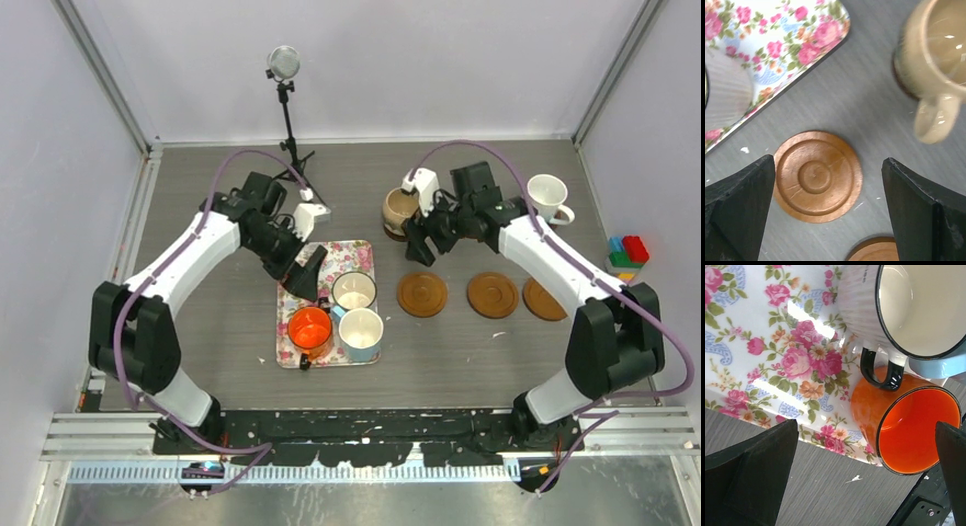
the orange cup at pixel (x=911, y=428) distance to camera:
27 centimeters.
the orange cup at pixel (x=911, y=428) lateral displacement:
Right: 5 centimeters.
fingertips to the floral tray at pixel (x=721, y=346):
15 centimeters.
